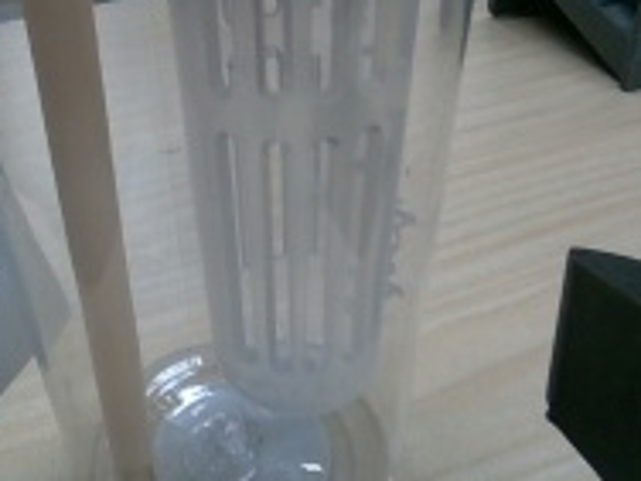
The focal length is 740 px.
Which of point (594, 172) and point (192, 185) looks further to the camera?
point (594, 172)

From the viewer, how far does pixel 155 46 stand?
0.09m

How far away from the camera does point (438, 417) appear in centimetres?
19.1

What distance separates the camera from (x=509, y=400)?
195 millimetres

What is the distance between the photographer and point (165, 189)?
105 millimetres

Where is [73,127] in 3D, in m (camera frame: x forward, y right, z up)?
(0.099, -0.034, 0.016)

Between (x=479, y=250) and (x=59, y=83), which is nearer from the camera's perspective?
(x=59, y=83)

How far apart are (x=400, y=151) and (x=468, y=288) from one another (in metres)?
0.12

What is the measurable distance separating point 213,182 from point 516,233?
16.4cm

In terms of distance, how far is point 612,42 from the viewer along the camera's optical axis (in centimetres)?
31.5

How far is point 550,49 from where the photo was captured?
346 mm

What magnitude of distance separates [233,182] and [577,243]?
168 mm

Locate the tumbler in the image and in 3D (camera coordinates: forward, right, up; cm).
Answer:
[240,168], at (10.4, -1.2, 1.0)

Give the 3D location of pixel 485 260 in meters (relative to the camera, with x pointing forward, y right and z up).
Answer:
(0.238, 0.050, -0.006)

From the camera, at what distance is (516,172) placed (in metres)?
0.28

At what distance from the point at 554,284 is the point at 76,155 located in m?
0.17

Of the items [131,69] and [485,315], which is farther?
[485,315]

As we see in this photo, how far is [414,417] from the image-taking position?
0.19 meters
